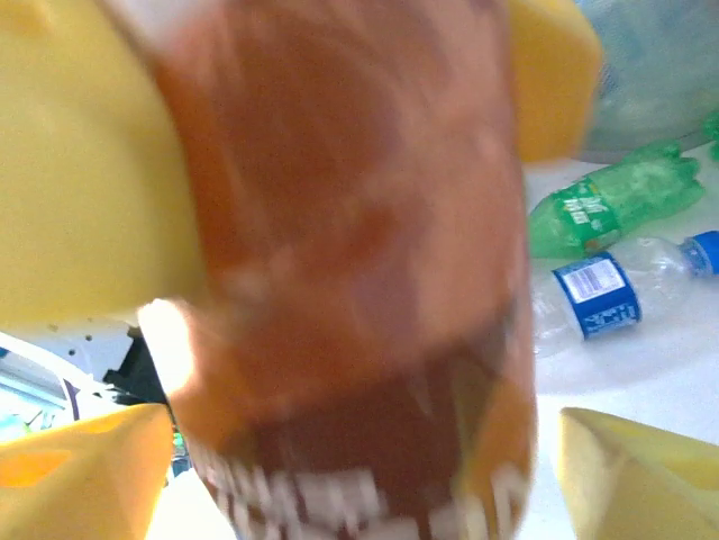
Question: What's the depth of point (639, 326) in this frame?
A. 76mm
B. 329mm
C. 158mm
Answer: B

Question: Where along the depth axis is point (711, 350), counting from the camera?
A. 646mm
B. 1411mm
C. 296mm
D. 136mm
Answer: C

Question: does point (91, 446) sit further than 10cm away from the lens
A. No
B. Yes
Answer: A

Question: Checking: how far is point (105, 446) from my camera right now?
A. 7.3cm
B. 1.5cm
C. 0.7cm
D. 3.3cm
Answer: A

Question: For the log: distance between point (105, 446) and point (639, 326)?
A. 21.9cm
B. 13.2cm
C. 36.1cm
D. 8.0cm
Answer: C

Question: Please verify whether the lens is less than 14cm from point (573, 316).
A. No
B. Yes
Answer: A

